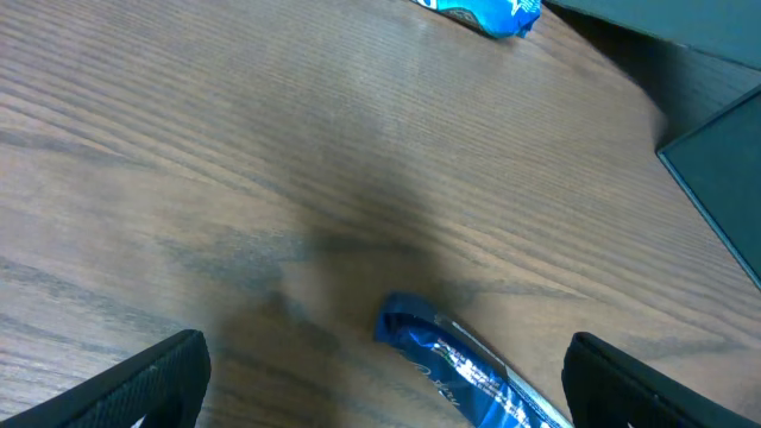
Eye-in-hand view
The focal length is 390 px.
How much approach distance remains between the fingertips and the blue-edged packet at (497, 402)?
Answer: Along the gripper's pointing direction, the blue-edged packet at (497, 402) lies ahead of the fingertips by 0.052 m.
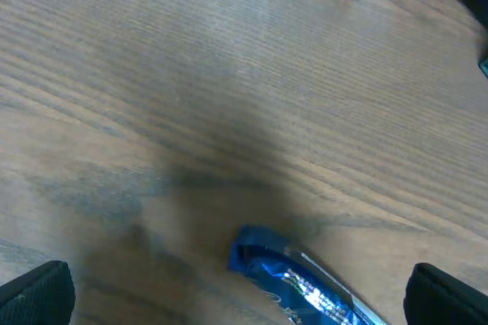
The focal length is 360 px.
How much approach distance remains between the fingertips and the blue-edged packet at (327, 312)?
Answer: Along the gripper's pointing direction, the blue-edged packet at (327, 312) lies ahead of the fingertips by 0.057 m.
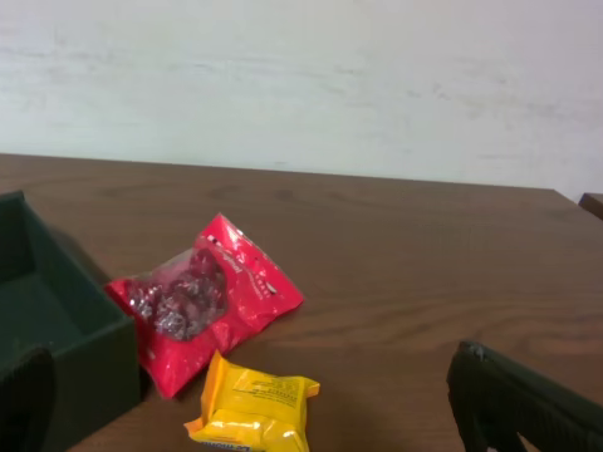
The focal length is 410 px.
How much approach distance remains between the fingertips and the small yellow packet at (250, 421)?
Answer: Along the gripper's pointing direction, the small yellow packet at (250, 421) lies ahead of the fingertips by 0.099 m.
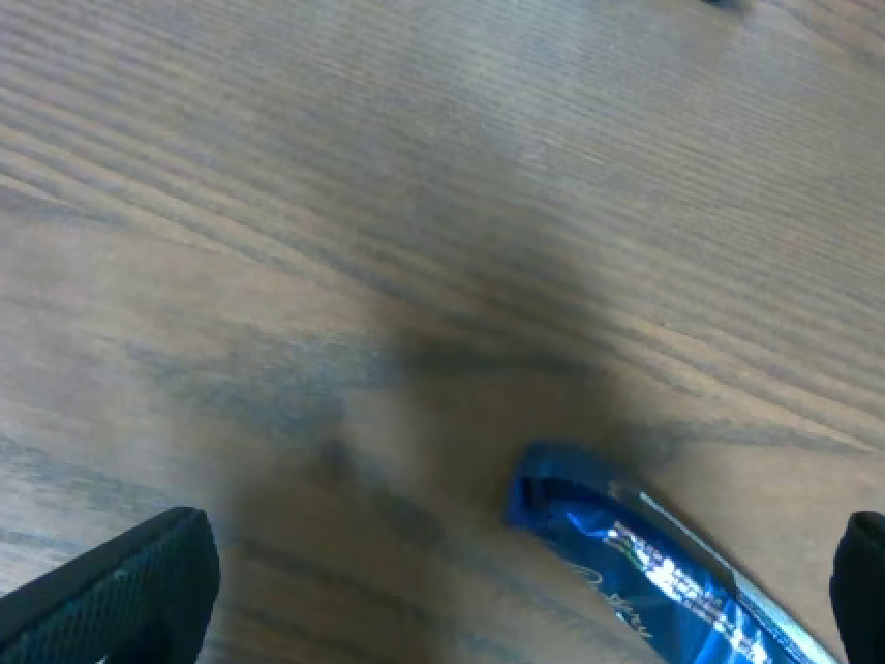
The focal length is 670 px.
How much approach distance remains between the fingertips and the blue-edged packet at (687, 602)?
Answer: Along the gripper's pointing direction, the blue-edged packet at (687, 602) lies ahead of the fingertips by 0.057 m.
